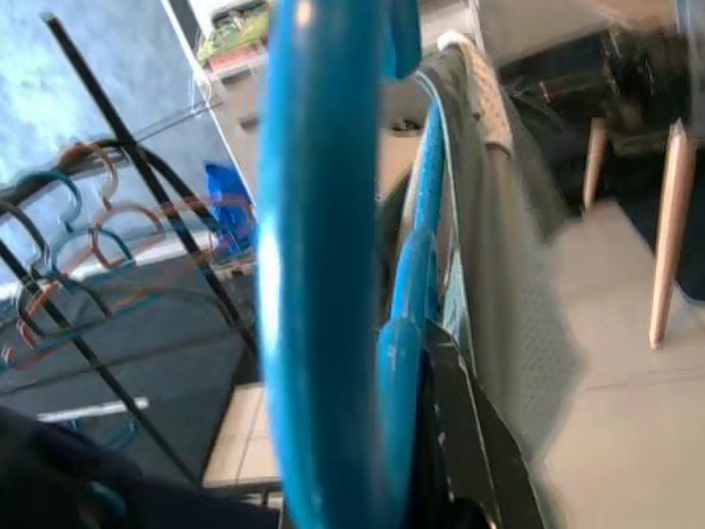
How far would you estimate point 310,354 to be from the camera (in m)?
0.054

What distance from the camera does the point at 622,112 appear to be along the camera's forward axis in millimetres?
306

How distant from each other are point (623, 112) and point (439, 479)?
0.305 metres

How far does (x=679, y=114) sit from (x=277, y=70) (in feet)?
1.048

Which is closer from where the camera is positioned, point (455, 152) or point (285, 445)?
point (285, 445)

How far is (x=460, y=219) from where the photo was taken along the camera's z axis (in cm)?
13.2

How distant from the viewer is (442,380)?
0.253 ft

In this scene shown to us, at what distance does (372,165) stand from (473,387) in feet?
0.134

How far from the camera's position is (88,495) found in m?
0.384

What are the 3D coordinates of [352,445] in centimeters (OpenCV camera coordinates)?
(0.0, 1.9, 5.6)

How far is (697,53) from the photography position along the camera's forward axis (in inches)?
11.15

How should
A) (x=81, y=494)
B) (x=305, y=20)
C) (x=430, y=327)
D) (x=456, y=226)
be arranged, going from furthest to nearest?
(x=81, y=494) → (x=456, y=226) → (x=430, y=327) → (x=305, y=20)

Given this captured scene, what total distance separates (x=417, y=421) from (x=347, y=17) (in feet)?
0.166

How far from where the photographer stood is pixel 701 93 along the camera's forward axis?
288 millimetres

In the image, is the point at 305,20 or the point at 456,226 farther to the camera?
the point at 456,226

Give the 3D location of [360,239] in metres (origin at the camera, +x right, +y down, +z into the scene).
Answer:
(0.001, -0.003, 0.054)

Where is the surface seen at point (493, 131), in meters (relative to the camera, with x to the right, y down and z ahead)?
(0.044, -0.042, 0.167)

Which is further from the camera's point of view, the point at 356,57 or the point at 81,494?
the point at 81,494

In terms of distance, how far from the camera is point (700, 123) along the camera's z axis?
295 mm

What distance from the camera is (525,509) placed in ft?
0.211

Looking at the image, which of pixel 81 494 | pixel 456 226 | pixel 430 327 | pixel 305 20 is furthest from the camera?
pixel 81 494

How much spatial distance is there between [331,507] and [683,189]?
107.4 cm

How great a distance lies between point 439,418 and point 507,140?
0.385ft
